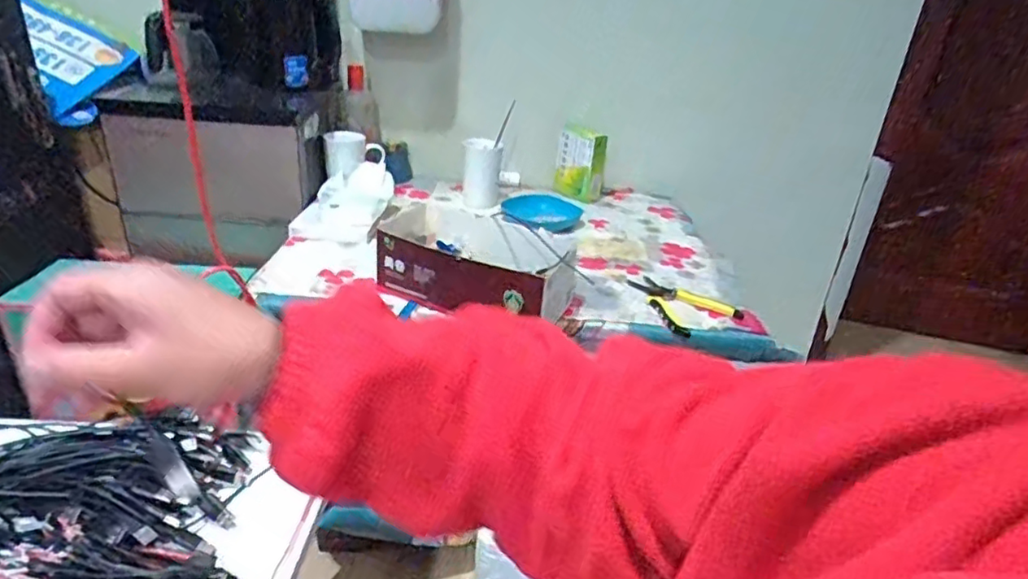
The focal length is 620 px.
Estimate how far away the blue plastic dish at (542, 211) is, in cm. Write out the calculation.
Opposite edges: (504, 200), (578, 224)
True span ≈ 14.7 cm
Span in pixels = √((578 - 504)² + (224 - 200)²) = 78 px
Depth = focal length × true span / span in pixels = 620 × 14.7 / 78 = 116.8 cm
